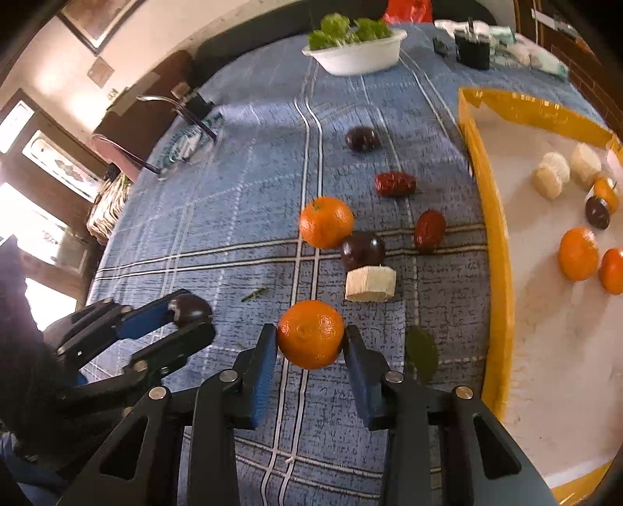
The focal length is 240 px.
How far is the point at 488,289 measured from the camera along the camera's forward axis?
0.120m

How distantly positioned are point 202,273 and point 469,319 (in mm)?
220

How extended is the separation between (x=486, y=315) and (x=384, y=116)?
18.4 centimetres

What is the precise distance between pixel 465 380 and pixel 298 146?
9.81 inches

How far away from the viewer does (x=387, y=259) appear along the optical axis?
155 millimetres

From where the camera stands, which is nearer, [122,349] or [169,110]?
[122,349]

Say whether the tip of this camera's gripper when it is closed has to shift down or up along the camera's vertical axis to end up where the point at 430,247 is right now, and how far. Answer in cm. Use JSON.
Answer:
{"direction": "up", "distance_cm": 5.0}

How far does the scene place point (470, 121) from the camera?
121 mm

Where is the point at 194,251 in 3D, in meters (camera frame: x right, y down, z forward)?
(-0.116, -0.018, 0.227)

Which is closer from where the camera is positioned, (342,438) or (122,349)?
(342,438)

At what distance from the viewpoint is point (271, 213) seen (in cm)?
20.8

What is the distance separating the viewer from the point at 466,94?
0.439ft

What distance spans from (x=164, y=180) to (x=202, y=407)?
14.93 inches

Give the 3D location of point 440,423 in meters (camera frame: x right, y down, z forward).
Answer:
(0.048, 0.056, 0.063)

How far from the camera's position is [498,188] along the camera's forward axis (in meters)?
0.133

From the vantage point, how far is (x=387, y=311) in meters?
0.143

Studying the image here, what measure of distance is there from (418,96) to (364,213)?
17.9 centimetres

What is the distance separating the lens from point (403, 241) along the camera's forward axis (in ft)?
0.507

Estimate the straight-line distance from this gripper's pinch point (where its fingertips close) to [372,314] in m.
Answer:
0.044

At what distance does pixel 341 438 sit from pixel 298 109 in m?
0.308

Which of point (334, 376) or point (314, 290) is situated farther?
point (314, 290)

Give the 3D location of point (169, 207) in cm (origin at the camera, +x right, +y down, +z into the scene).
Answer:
(-18.7, -8.3, 28.0)

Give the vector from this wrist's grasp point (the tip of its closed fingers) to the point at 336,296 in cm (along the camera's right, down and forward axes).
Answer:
(1.8, -1.8, 3.0)

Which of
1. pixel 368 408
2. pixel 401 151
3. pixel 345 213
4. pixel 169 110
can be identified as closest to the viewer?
pixel 368 408

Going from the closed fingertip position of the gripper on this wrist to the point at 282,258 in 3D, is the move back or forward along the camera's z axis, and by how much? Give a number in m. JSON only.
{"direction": "forward", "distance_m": 0.056}

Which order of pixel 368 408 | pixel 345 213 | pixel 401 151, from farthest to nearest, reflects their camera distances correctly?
pixel 401 151, pixel 345 213, pixel 368 408

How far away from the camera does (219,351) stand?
17.5cm
